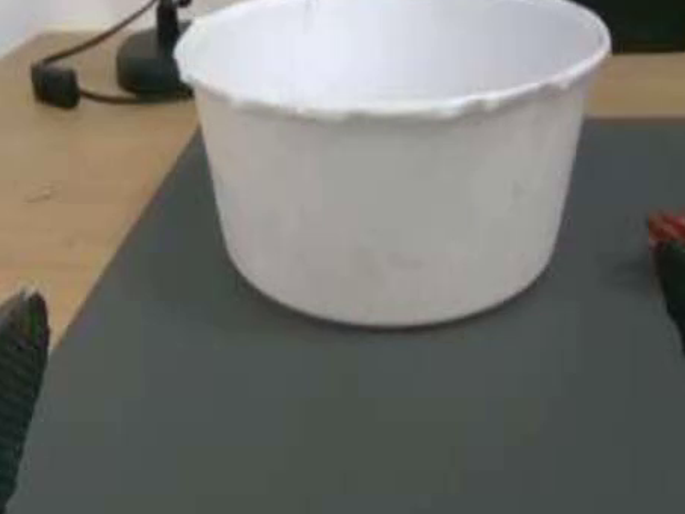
**Question:** Looking at this photo, would you say the spot at pixel <396, 277> is nearer to the camera than the spot at pixel <481, 446>? True or false?
**Answer:** False

**Question:** Depth of the container at <395, 142> from the viewer?
**Answer:** I'd say 32.1 cm.

**Question:** From where the camera stands, is the spot at pixel <498, 286> or the spot at pixel <564, 396> closer?
**Answer:** The spot at pixel <564, 396>, by the look of it.

**Question:** For this image, determine the depth of the spot at pixel <468, 292>.
**Answer:** Roughly 36.5 cm.

**Question:** Along the viewing direction, how far away is the spot at pixel <336, 419>?
**Answer:** About 32.4 cm from the camera.

**Question:** How far does the camera sit from the spot at pixel <469, 210>?
**Answer:** 34.5 cm or so.

**Question:** Could you tell me how far apart the spot at pixel <469, 210> and the container at <395, 142> really are?
**Answer:** It comes to 4.7 cm.

